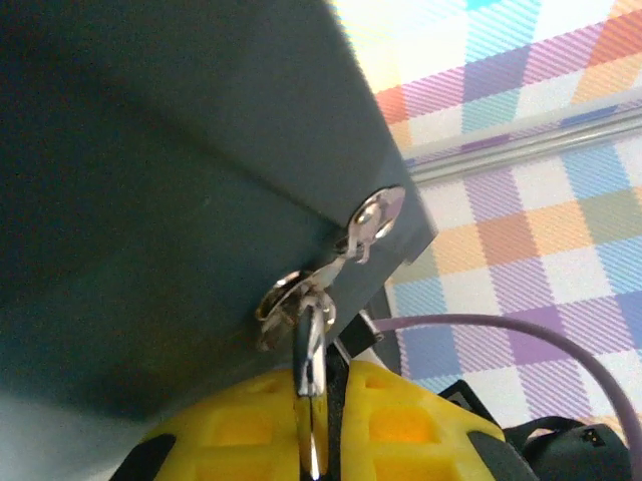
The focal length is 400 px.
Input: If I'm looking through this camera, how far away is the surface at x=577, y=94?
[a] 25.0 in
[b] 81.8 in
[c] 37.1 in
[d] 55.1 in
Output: [a] 25.0 in
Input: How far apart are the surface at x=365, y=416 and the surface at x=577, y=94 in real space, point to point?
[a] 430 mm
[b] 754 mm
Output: [b] 754 mm
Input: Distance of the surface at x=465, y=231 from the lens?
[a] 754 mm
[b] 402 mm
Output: [a] 754 mm
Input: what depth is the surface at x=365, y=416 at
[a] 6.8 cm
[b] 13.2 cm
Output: [a] 6.8 cm
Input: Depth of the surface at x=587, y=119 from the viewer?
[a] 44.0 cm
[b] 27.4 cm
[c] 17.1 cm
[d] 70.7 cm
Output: [d] 70.7 cm
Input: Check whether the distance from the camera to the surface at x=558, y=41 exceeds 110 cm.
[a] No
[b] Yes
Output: [a] No
